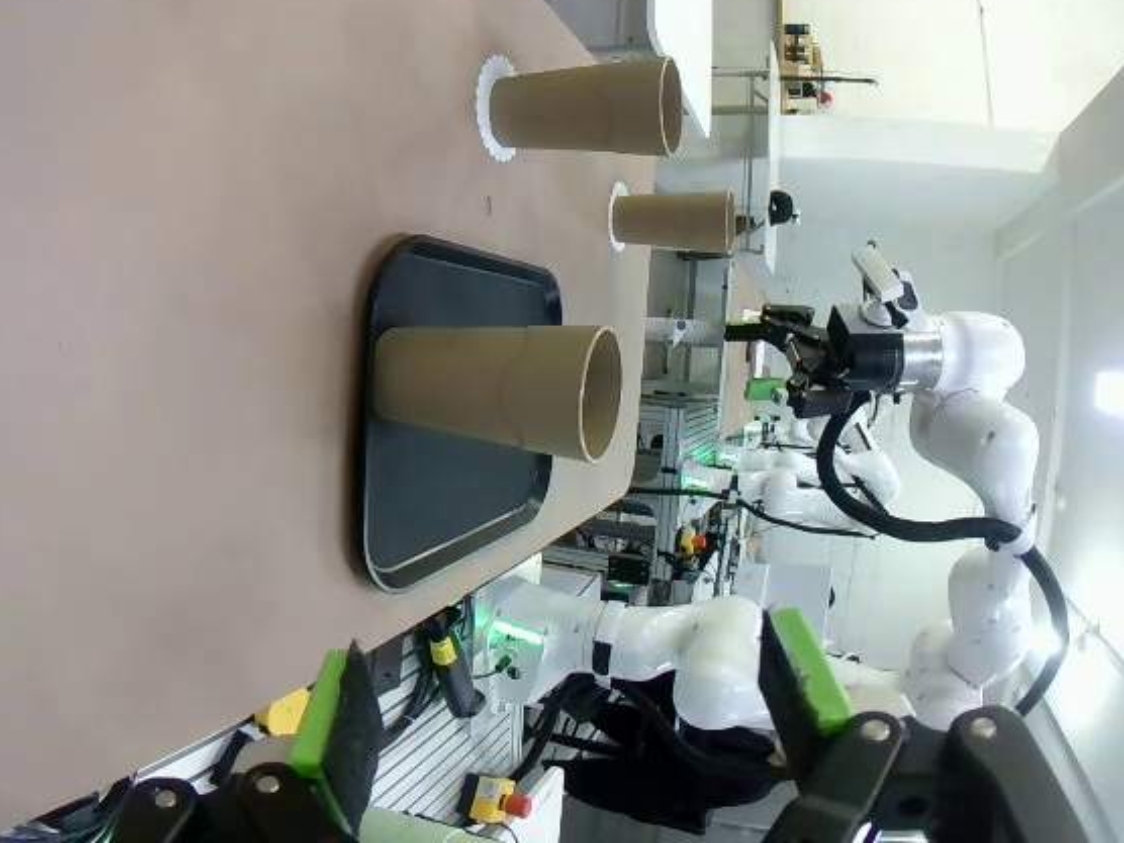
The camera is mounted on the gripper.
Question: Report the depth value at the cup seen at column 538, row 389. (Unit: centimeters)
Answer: 42.7 cm

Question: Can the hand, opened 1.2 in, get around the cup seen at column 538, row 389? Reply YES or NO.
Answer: NO

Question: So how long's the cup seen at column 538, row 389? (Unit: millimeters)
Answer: 167 mm

